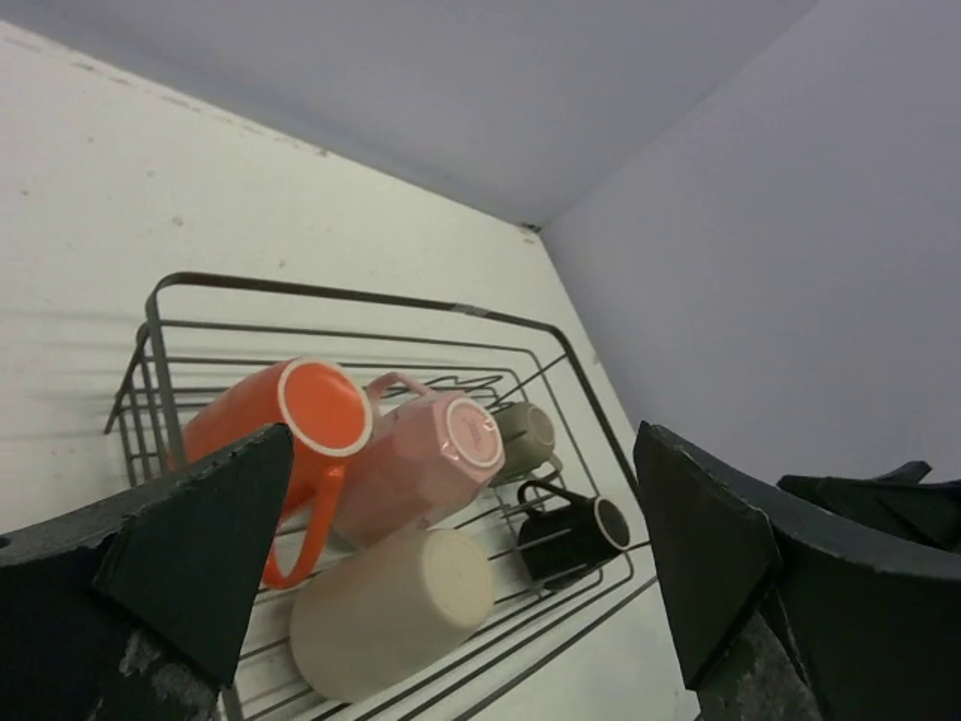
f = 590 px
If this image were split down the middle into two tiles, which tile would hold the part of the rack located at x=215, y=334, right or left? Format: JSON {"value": "left"}
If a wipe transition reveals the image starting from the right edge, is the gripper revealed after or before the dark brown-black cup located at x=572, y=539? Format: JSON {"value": "after"}
